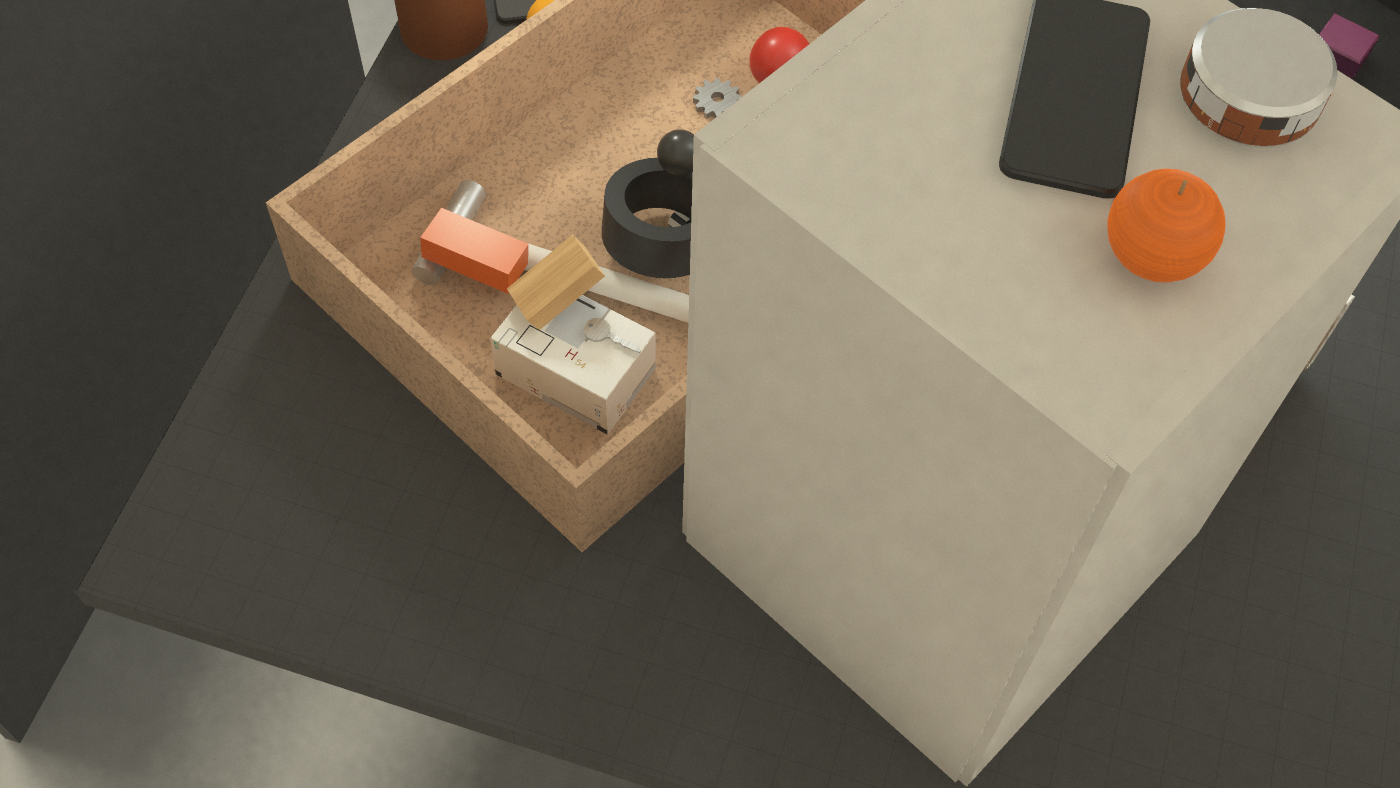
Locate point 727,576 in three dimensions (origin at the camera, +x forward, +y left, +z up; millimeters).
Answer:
(1413, -24, -156)

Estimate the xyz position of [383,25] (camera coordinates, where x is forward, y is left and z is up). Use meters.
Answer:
(2.553, 0.489, 0.570)

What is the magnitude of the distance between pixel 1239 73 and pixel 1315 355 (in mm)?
603

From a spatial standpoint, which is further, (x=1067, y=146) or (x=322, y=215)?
(x=322, y=215)

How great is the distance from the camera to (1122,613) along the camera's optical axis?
1.39 m

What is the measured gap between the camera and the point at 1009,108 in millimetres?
992

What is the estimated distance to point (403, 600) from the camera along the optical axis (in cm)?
139.8

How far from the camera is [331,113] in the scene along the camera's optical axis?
232.8cm

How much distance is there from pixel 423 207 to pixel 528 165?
11.3 centimetres

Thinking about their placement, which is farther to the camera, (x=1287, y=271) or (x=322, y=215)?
(x=322, y=215)

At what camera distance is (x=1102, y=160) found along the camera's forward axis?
962 mm

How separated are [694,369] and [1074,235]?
0.33m

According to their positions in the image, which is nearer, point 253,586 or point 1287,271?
point 1287,271

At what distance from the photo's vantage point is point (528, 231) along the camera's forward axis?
1.59 meters

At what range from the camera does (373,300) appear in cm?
140.9

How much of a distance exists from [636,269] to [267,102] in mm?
819

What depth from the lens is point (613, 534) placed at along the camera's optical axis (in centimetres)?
143.4

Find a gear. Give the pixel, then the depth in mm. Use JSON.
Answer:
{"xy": [712, 92], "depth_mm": 1678}
